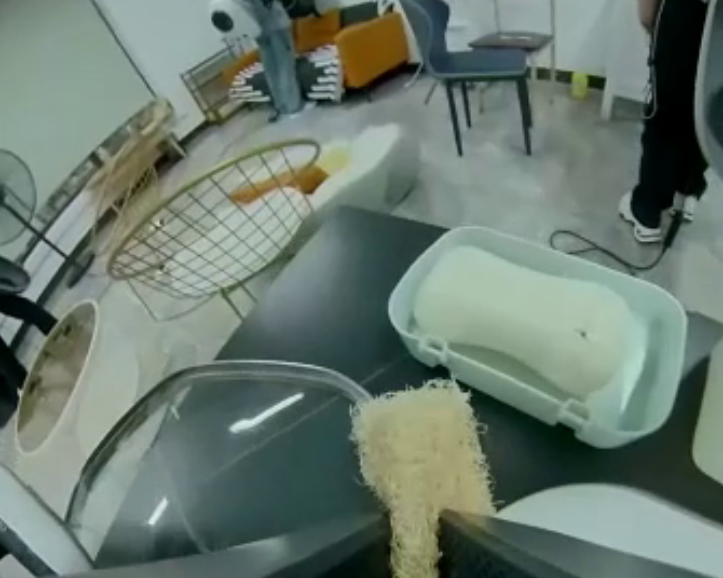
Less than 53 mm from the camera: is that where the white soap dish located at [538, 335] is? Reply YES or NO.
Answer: NO
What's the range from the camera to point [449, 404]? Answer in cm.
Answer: 10 cm
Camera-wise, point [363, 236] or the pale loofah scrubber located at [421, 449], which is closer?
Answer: the pale loofah scrubber located at [421, 449]
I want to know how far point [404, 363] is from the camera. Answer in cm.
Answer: 15 cm
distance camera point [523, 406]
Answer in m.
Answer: 0.12 m
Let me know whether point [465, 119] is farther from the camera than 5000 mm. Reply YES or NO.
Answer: NO
